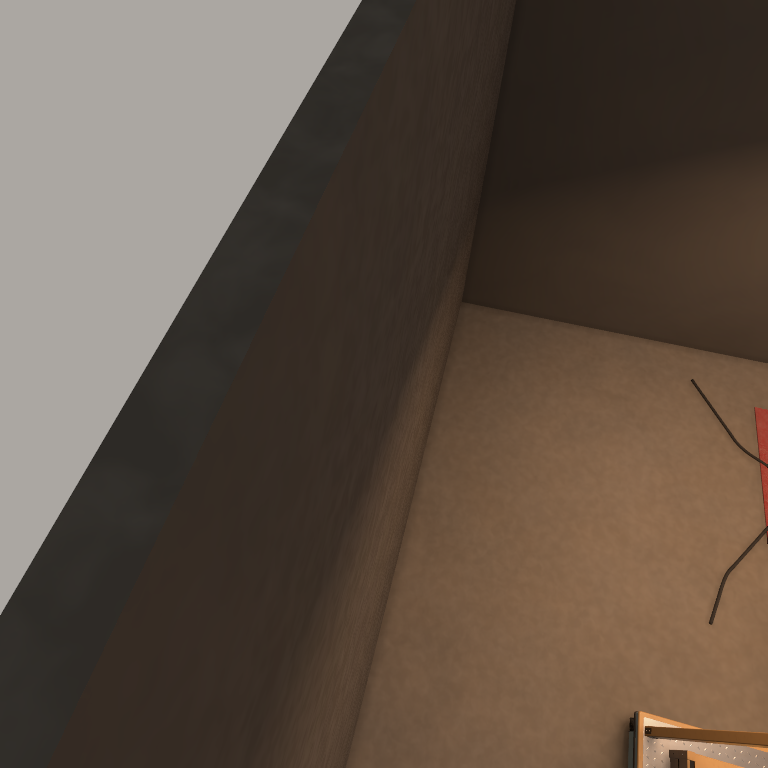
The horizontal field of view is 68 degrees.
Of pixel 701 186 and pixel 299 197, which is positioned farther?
pixel 701 186

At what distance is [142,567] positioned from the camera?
25.5 cm

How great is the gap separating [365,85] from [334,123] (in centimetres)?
5.6

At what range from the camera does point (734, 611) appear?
106.26 inches

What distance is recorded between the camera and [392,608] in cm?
270.2

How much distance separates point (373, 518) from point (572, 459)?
86.07 inches

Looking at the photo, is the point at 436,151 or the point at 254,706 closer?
the point at 254,706

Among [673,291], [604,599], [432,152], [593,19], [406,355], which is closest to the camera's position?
[432,152]

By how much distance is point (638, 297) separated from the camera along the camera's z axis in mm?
3293

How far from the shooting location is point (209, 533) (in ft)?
1.061

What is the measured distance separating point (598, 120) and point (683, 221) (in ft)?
2.350

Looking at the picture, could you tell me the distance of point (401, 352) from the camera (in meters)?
1.046

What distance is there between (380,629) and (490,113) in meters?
2.290

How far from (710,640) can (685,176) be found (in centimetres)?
216.0

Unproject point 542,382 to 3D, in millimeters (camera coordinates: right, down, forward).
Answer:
(951, -9, 3386)

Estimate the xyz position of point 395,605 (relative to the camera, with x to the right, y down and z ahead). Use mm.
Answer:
(55, 1063, 2710)

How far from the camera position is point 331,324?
49.2 cm

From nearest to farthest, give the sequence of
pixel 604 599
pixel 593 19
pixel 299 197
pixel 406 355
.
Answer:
pixel 299 197 < pixel 406 355 < pixel 593 19 < pixel 604 599

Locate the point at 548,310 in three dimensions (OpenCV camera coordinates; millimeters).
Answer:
(1042, -466, 3575)

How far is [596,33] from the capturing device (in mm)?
2223

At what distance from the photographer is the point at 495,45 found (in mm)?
1657

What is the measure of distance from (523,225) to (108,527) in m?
3.096
